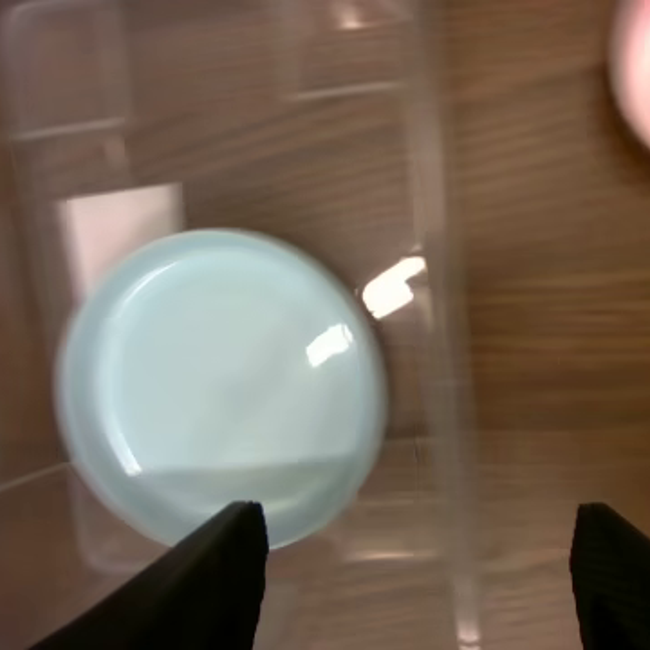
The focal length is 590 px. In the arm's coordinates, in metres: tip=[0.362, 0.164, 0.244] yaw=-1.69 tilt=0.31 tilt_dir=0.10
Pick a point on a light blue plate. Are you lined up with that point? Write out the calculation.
Light blue plate: pixel (222, 376)
Where the gripper would land: (440, 327)
Offset right in the image ≈ -0.126 m
Offset up in the image ≈ -0.029 m
Image right, in the arm's axes = (cos(yaw), sin(yaw)) = (cos(-1.69), sin(-1.69)) = (-0.119, -0.993)
Image up, in the arm's axes = (-sin(yaw), cos(yaw)) = (0.993, -0.119)
Move = offset right * image right + offset up * image up = -0.126 * (-0.119, -0.993) + (-0.029) * (0.993, -0.119) = (-0.014, 0.129) m
New position = tip + move = (0.362, 0.164) + (-0.014, 0.129) = (0.348, 0.293) m
Length of the move = sqrt((-0.014)^2 + 0.129^2) = 0.130 m
Lined up (within 0.02 m)? 0.130 >= 0.02, so no
